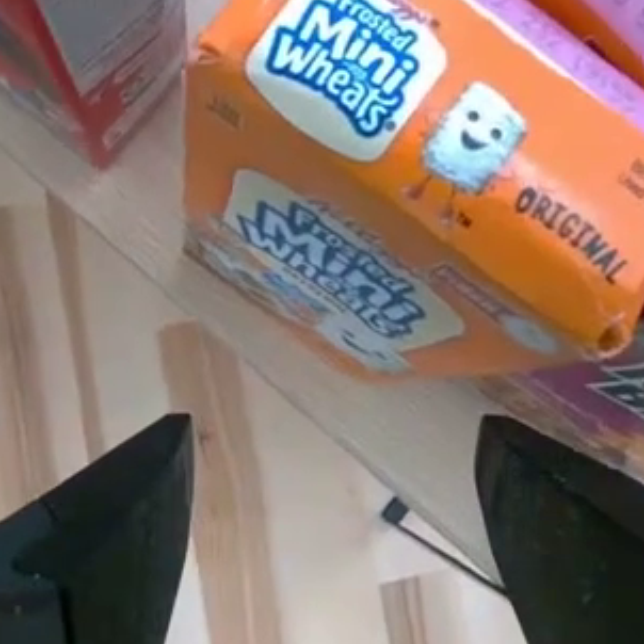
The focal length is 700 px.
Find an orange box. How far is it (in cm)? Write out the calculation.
Pixel: (438, 178)
Opposite edges: (200, 32), (641, 312)
Apparent size = √((641 − 200)² + (312 − 32)²) = 522 px
Actual size ≈ 7.1 cm
Distance = focal length × actual size ÷ apparent size = 700 × 7.1 ÷ 522 = 9.5 cm
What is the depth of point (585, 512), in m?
0.075
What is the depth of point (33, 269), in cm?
34.8
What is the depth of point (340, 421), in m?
0.213
